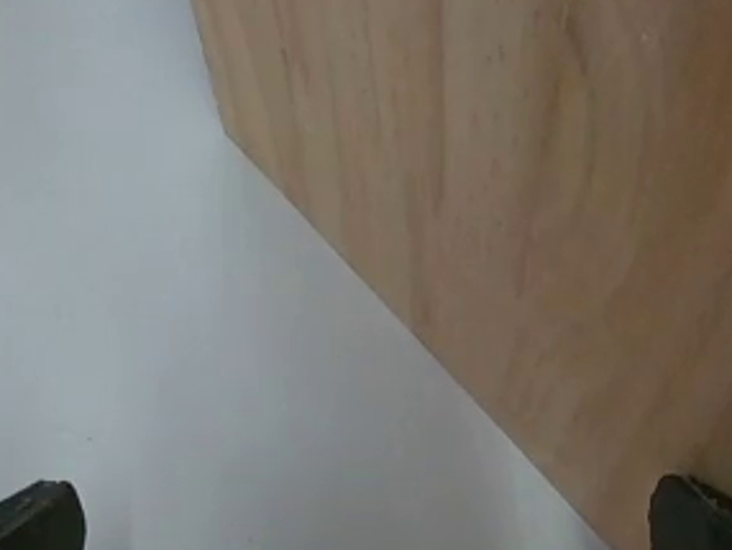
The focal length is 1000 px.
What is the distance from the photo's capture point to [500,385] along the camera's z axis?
192 mm

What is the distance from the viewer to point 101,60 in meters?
0.259

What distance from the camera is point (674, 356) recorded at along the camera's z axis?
138 mm

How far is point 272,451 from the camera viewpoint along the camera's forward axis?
0.651 ft

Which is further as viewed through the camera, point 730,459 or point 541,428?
point 541,428

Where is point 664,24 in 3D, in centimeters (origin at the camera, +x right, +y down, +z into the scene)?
(3.0, -2.5, 10.5)

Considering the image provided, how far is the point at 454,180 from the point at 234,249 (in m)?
0.077

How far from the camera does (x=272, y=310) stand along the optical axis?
0.217 meters

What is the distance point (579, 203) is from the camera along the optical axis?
0.447ft

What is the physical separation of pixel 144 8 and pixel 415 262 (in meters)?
0.121

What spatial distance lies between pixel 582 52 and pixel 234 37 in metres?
0.102

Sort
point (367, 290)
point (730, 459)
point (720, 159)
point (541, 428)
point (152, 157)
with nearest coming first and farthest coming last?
1. point (720, 159)
2. point (730, 459)
3. point (541, 428)
4. point (367, 290)
5. point (152, 157)

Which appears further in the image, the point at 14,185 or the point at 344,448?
the point at 14,185

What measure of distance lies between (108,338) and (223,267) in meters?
0.030

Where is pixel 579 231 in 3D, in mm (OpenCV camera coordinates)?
(30, -6, 140)

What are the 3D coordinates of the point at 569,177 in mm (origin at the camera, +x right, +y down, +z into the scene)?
(27, -13, 135)

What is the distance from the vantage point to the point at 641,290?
0.136 metres

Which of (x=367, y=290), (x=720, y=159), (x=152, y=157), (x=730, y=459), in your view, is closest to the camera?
(x=720, y=159)

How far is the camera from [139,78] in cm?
25.5

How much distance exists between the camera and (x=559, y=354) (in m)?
0.165

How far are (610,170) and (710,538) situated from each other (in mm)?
47

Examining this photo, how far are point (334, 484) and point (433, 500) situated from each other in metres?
0.020

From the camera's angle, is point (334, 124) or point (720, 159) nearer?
point (720, 159)
